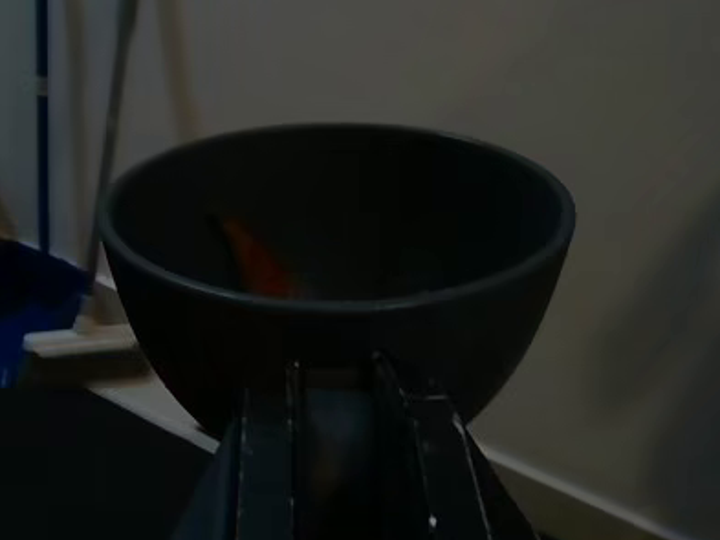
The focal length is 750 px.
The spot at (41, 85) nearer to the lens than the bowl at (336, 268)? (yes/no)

no

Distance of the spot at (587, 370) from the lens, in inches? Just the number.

38.3

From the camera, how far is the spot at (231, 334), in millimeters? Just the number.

111

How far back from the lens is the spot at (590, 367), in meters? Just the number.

0.968

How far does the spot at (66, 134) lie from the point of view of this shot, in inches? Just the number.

46.1

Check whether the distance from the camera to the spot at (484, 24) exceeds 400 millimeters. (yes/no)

yes

